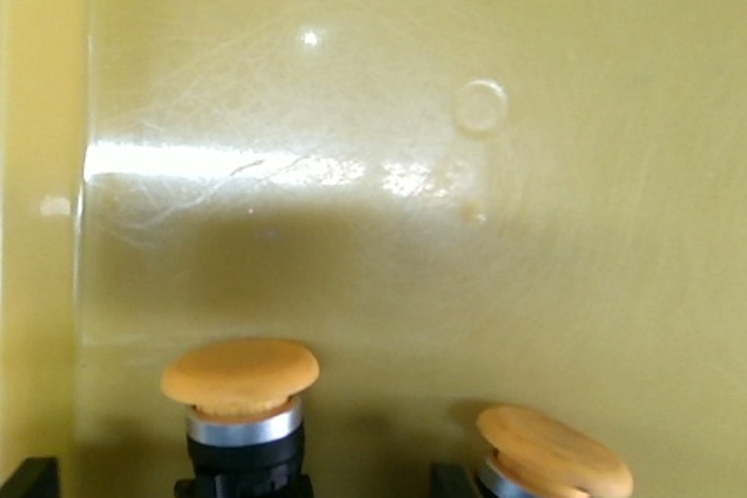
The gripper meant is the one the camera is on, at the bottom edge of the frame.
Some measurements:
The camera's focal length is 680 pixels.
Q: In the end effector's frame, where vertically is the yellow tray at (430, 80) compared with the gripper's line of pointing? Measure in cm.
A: up by 10.0 centimetres
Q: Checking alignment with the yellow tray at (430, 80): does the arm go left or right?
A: right
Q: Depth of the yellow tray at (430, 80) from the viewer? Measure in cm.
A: about 18.4 centimetres
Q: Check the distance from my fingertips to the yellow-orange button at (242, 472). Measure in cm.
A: about 0.5 centimetres
